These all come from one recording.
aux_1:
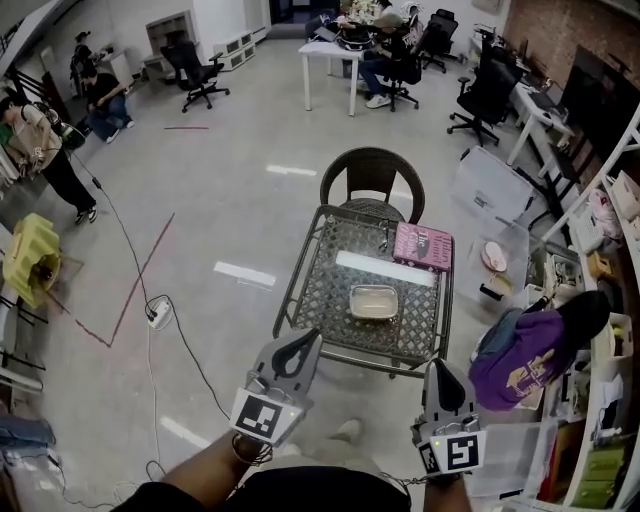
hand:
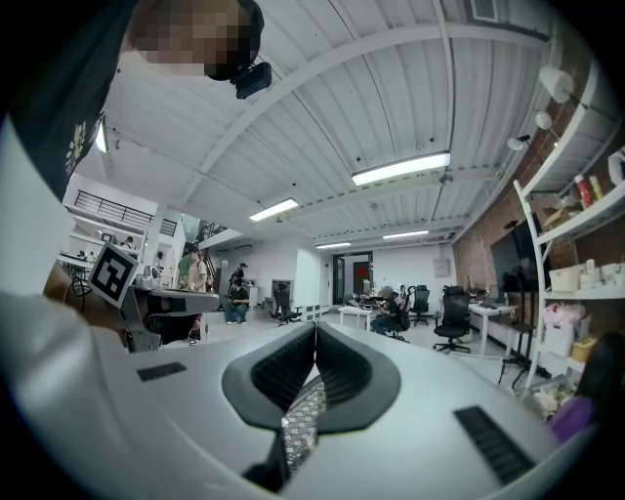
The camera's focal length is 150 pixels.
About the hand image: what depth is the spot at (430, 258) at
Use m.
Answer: roughly 4.19 metres
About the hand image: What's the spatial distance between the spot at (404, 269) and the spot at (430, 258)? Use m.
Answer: roughly 0.94 metres
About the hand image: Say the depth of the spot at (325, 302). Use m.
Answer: roughly 5.26 metres
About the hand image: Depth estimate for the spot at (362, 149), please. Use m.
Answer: roughly 1.70 metres
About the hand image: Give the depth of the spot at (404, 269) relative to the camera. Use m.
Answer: roughly 4.51 metres
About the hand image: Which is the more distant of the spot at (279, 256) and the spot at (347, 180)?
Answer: the spot at (279, 256)
